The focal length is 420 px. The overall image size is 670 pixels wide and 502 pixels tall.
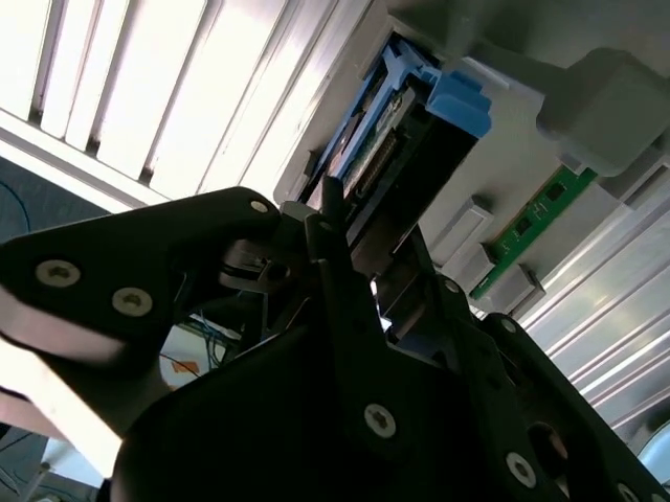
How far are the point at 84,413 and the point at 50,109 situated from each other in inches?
11.23

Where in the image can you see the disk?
(393, 141)

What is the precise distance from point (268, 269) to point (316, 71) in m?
0.182

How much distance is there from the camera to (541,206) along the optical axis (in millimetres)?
271

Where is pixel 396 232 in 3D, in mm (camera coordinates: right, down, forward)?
(20, -5, 131)

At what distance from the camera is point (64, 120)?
0.280m

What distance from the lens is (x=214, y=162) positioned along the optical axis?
0.288 m

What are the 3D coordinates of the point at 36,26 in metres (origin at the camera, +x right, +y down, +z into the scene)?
(-0.181, -0.135, 0.249)

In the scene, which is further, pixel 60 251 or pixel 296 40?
pixel 296 40

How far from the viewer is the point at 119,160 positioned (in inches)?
11.50

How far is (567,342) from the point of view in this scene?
351 millimetres

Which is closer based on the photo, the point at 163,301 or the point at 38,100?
the point at 163,301

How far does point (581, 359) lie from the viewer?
14.19 inches

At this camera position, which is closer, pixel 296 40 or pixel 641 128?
pixel 641 128

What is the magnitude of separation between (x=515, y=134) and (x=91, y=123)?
0.279 m

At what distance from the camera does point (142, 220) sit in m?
0.090

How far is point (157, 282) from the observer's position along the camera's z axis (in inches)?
3.03

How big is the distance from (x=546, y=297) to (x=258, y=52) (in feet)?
0.911
